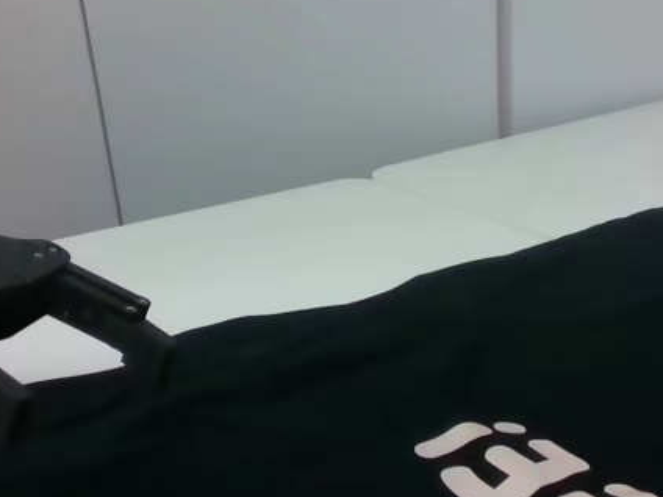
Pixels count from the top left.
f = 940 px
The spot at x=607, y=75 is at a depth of 101 cm.
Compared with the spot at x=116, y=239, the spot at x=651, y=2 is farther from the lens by 28 cm.
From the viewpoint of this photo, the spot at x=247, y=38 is 82 cm away.
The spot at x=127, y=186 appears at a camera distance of 81 cm.
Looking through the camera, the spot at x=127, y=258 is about 68 cm away.
